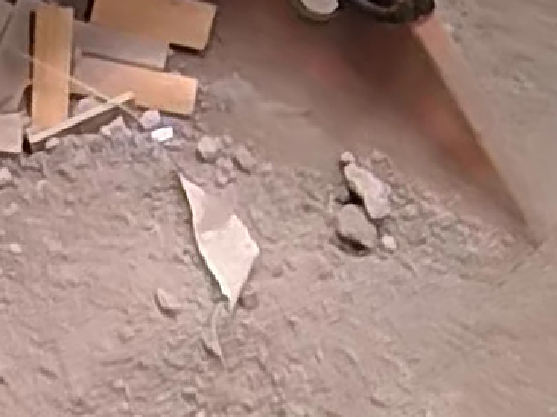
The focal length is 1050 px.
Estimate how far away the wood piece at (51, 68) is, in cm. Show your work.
Edge pixels: (53, 2), (48, 132)
Real size ≈ 7.4 cm
Apparent size = √((53 - 48)² + (132 - 2)²) = 130 px
Distance from the camera = focal length × real size / apparent size = 1050 × 7.4 / 130 = 59.8 cm
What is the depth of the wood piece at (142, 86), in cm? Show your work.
Edge pixels: (74, 68), (197, 99)
Real size ≈ 7.3 cm
Apparent size = √((197 - 74)² + (99 - 68)²) = 127 px
Distance from the camera = focal length × real size / apparent size = 1050 × 7.3 / 127 = 60.4 cm
